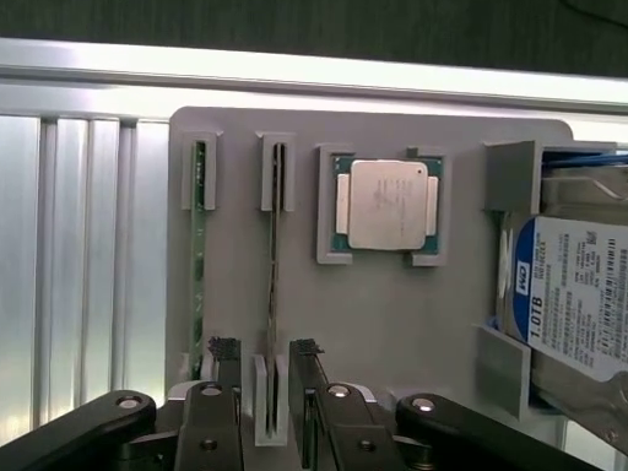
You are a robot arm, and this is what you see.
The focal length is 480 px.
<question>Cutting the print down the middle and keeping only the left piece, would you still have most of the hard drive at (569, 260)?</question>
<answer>no</answer>
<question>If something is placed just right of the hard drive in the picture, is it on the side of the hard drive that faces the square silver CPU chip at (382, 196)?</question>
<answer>no</answer>
